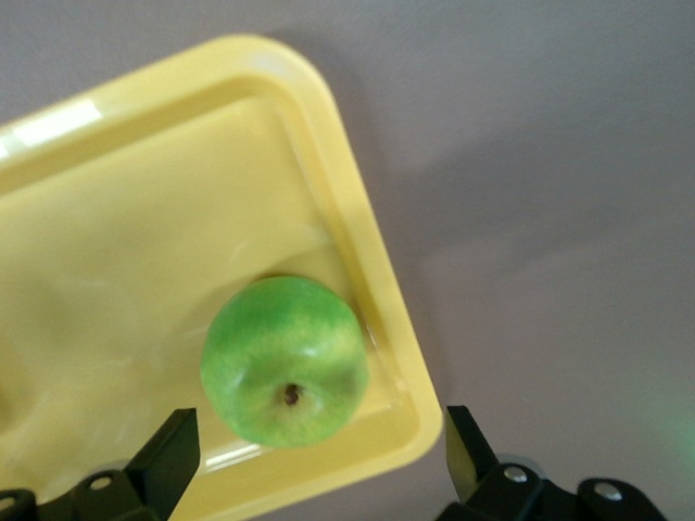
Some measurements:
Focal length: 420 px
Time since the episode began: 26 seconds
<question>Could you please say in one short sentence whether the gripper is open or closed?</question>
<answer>The gripper is open.</answer>
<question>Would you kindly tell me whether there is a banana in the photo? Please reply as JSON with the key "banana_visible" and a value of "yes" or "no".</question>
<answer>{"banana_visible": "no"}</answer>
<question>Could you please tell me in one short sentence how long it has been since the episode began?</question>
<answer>It has been 26 seconds since the episode began.</answer>
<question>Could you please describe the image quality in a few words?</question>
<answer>Slightly soft and a bit grainy</answer>
<question>Please report the distance between the fingertips and the apple located at (286, 359). Use meters. Number only.</question>
<answer>0.029</answer>
